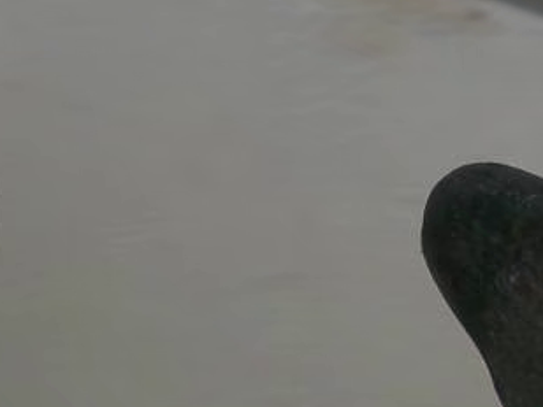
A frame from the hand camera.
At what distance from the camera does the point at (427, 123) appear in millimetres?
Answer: 386 millimeters
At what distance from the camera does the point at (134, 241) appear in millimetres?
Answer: 416 millimeters
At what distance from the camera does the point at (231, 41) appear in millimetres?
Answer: 349 millimeters
